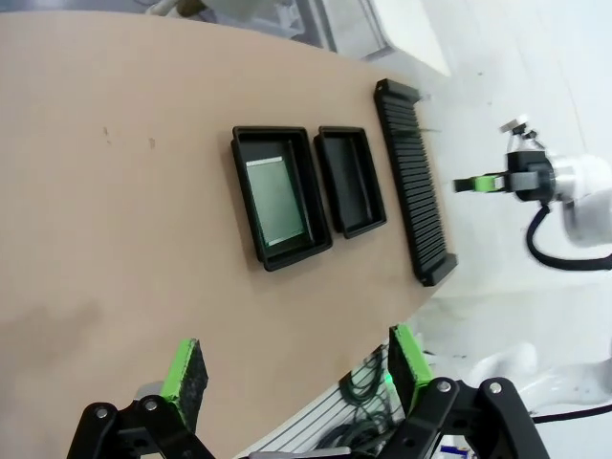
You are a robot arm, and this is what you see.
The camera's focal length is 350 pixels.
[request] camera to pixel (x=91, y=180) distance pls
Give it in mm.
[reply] The camera is 302 mm from pixel (x=91, y=180).
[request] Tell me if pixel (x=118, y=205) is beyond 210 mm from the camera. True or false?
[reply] true
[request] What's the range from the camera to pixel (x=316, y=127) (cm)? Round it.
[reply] Somewhere near 57 cm.
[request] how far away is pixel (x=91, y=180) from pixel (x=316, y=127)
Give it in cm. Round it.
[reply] The distance is about 38 cm.
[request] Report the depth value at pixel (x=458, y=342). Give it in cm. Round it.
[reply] It's roughly 190 cm from the lens.
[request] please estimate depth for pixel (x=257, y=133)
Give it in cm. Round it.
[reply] Approximately 43 cm.
